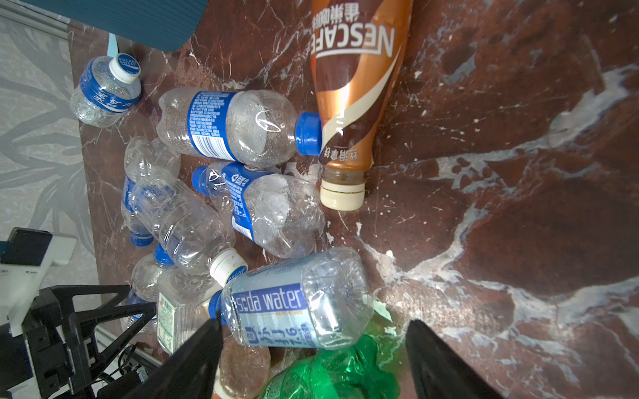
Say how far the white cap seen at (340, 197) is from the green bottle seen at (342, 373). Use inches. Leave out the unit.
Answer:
4.3
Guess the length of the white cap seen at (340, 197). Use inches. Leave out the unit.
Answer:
1.2
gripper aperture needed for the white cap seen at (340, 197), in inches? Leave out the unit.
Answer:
0.7
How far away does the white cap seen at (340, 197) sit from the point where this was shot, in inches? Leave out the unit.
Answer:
6.1
